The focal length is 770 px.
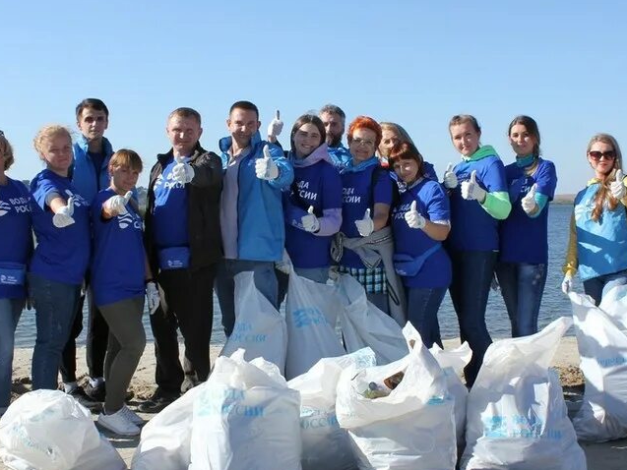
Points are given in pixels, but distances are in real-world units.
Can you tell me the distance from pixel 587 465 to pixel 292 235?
2.02 meters

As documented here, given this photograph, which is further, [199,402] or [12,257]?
[12,257]

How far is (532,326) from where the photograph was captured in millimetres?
4755

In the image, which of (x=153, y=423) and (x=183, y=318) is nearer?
(x=153, y=423)

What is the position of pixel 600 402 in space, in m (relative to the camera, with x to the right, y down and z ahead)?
(1.52, 0.89, 4.11)

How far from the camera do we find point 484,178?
464 cm

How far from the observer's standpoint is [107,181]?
4937mm

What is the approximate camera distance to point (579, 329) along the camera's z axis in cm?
412

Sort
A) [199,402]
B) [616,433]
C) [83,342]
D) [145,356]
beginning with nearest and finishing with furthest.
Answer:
[199,402] < [616,433] < [145,356] < [83,342]

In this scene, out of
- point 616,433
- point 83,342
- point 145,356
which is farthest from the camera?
point 83,342

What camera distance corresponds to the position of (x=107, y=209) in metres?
4.22

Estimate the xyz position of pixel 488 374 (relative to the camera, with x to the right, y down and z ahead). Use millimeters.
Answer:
(798, 637, 3524)

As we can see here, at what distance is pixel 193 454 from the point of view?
10.2 ft

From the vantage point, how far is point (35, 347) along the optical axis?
14.1 feet

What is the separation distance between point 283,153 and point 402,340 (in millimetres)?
1282

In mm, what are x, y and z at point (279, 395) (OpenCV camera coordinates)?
(-142, 657, 3126)

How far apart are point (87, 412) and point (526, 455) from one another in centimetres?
192

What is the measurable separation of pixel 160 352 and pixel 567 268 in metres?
2.58

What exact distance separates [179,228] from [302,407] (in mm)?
1549

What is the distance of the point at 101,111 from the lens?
503cm

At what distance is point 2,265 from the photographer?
416 cm

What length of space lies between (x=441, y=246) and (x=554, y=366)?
2744 millimetres

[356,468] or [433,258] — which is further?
[433,258]
